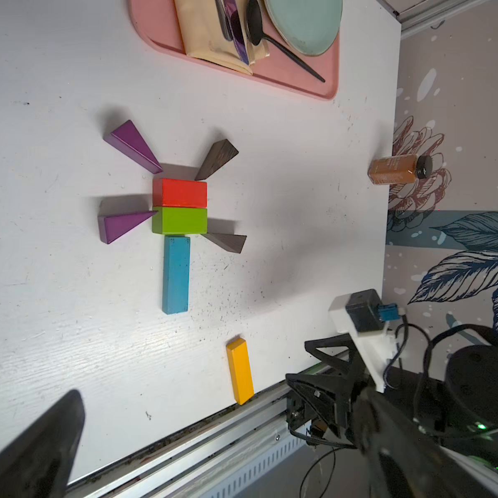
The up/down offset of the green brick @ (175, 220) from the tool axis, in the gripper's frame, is 36 millimeters down.
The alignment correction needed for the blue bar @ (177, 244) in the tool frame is 51 millimeters left and 69 millimeters down.
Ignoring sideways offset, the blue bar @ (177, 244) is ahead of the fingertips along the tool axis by 245 millimeters.
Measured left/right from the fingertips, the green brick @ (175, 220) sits 50 millimeters left.
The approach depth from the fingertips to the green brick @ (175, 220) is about 238 millimeters.
